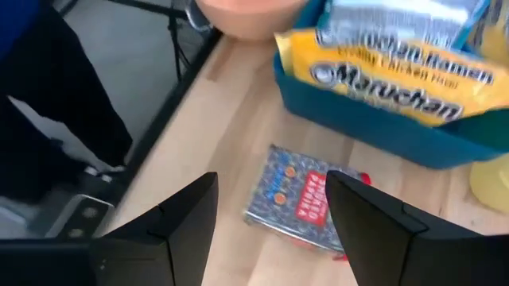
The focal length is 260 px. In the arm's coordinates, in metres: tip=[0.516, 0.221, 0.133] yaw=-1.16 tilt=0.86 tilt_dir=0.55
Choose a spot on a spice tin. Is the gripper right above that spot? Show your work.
Spice tin: pixel (298, 199)
Where the gripper would land: (287, 222)
Gap right in the picture ≈ 0.009 m
Gap up in the picture ≈ 0.017 m
Picture right, in the arm's axes = (cos(yaw), sin(yaw)) = (cos(-1.16), sin(-1.16)) = (0.399, -0.917)
Picture up, in the arm's axes = (-sin(yaw), cos(yaw)) = (0.917, 0.399)
Move = gap right × picture right + gap up × picture up = 0.009 × (0.399, -0.917) + 0.017 × (0.917, 0.399) = (0.019, -0.001) m
Target = tip + move = (0.516, 0.221) + (0.019, -0.001) = (0.535, 0.220) m
Distance to move = √(0.019² + (-0.001)²) = 0.019 m
Lined up (within 0.02 m)? 0.019 < 0.02, so yes
